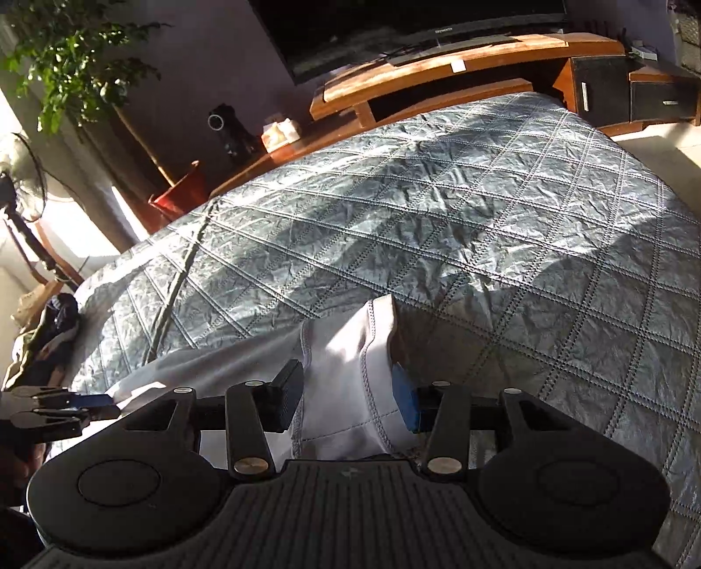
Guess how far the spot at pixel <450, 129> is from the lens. 423 mm
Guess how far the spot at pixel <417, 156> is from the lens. 401 mm
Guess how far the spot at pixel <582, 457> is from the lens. 49 mm
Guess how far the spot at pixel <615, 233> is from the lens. 208 mm
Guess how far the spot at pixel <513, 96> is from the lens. 433 mm
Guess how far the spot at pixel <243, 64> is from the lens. 968 mm
